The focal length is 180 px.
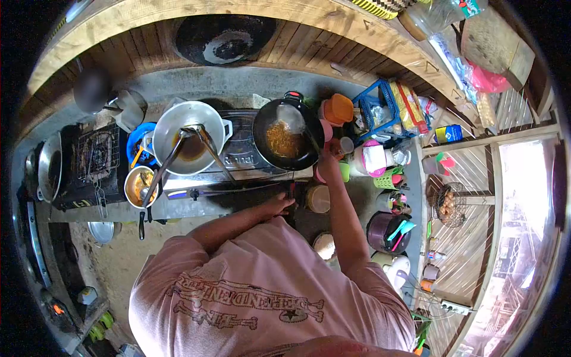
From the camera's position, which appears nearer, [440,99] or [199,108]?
[199,108]

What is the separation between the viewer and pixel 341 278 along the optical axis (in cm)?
30.3

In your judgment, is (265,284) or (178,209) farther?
(178,209)

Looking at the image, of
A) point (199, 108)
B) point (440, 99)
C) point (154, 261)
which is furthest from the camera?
point (440, 99)

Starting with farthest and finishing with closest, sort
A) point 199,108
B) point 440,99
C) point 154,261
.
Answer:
point 440,99, point 199,108, point 154,261

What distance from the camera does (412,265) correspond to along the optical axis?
0.997 metres

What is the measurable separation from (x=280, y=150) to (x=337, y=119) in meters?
0.378

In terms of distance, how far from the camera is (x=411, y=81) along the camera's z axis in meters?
0.626

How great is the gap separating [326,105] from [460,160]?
0.923 meters

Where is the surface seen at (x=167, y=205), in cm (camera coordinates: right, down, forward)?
(-58.6, 9.7, 74.5)

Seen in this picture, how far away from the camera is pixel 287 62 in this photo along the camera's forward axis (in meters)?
0.643

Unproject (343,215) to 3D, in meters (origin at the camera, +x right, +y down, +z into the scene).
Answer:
(0.161, 0.088, 0.516)

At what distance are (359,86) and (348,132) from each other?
12.62 inches

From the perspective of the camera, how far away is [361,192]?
1145mm

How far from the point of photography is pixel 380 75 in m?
0.699

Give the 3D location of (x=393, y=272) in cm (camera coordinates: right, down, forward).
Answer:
(65.2, 53.9, 90.4)

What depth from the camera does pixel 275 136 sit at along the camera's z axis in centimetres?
79.1

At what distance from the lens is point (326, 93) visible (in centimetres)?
90.6

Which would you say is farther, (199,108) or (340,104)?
(340,104)

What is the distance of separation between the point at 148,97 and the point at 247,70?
0.530 metres

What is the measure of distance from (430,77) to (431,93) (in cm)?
97.8

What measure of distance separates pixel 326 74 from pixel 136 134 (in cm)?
99.7

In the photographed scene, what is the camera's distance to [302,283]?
0.857 feet
